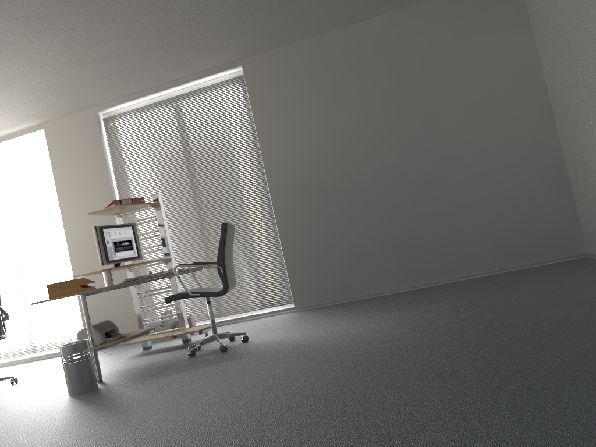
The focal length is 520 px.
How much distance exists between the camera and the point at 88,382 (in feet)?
12.5

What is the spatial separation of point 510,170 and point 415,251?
1.28 m

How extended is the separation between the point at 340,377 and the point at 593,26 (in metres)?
3.11

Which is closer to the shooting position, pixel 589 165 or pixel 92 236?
pixel 589 165

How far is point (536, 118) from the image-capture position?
5257mm

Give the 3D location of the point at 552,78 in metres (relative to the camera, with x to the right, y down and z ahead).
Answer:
(2.46, -1.40, 4.98)

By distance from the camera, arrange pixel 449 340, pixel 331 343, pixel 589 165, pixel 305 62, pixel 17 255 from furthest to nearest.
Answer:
1. pixel 17 255
2. pixel 305 62
3. pixel 589 165
4. pixel 331 343
5. pixel 449 340

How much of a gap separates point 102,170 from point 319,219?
2.87 metres

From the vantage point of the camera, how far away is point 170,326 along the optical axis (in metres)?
5.94

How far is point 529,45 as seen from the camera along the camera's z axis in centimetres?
527

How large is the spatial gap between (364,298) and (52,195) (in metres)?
4.26

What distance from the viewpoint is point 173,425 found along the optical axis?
2478mm

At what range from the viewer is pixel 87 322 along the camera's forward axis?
4.12 m

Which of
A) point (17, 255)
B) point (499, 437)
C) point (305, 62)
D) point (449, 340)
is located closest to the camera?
point (499, 437)

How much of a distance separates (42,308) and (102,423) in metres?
4.78

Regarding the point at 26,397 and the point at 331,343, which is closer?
the point at 331,343

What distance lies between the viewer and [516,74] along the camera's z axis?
17.4 feet

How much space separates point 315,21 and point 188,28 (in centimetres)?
134

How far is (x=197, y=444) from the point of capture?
2.14m

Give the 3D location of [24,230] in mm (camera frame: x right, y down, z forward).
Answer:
(-3725, 99, 7021)

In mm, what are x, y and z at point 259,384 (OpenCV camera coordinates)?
(-215, 907, 2909)

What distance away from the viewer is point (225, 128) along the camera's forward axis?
243 inches

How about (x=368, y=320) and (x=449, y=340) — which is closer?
(x=449, y=340)
